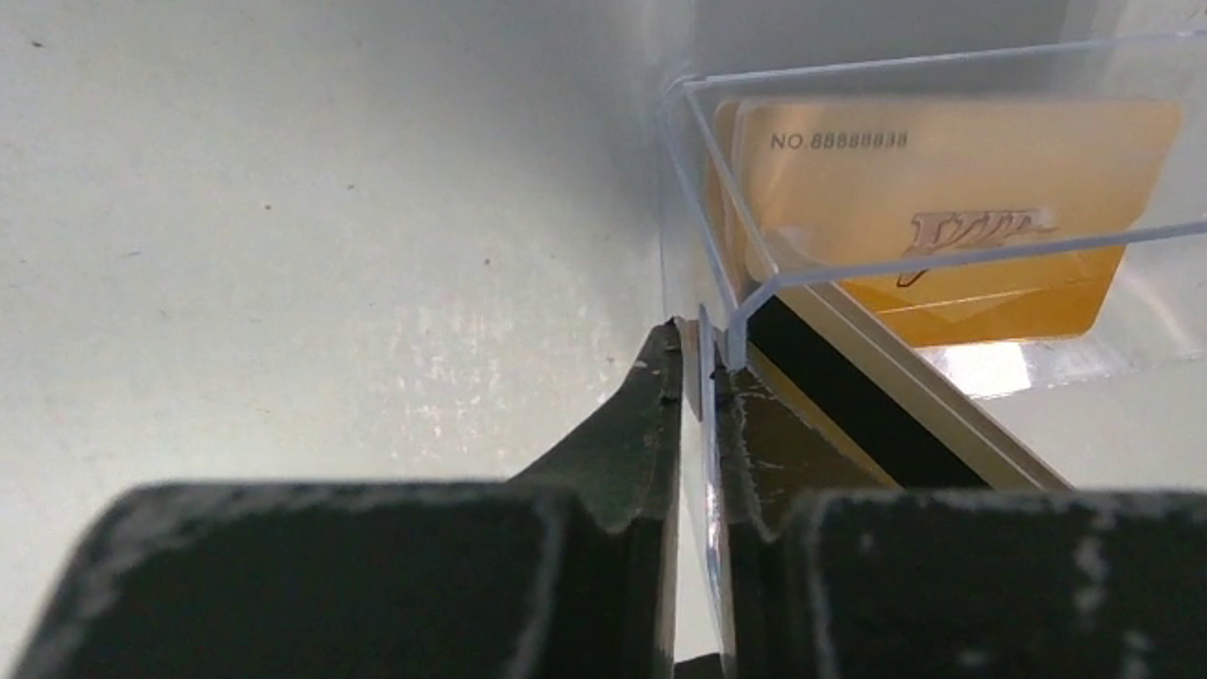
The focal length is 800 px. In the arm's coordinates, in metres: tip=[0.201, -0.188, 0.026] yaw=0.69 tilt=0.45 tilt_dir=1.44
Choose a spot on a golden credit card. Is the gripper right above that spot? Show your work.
Golden credit card: at (883, 180)
Spot straight below the gripper: (678, 300)
Offset right in the picture ≈ 0.035 m
Offset up in the picture ≈ 0.030 m
Picture right, in the arm's axes = (cos(yaw), sin(yaw)) = (cos(0.69), sin(0.69)) = (0.771, 0.637)
Picture up, in the arm's axes = (-sin(yaw), cos(yaw)) = (-0.637, 0.771)
Move = offset right × picture right + offset up × picture up = 0.035 × (0.771, 0.637) + 0.030 × (-0.637, 0.771) = (0.008, 0.045) m
New position = tip + move = (0.201, -0.188) + (0.008, 0.045) = (0.209, -0.143) m
Distance to move = √(0.008² + 0.045²) = 0.046 m
Lined up (within 0.02 m)? 0.046 ≥ 0.02, so no
